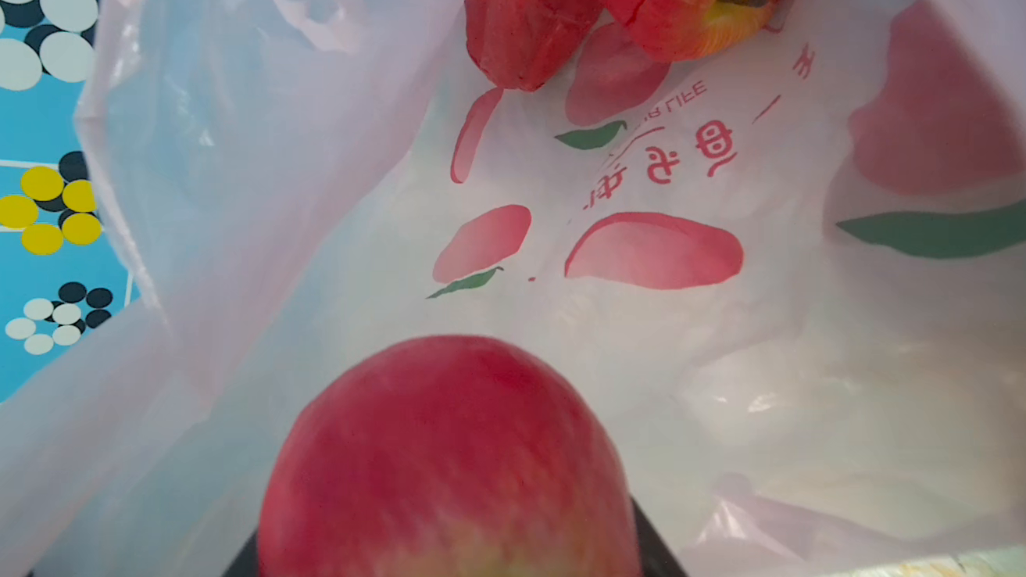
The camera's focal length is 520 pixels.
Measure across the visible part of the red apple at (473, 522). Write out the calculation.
Physical size ≈ 5.1 cm
Edges: (259, 522), (633, 522)
Size in pixels = 633 − 259 = 374 px
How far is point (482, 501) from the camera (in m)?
0.07
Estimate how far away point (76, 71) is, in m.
0.41
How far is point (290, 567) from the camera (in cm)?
6.7
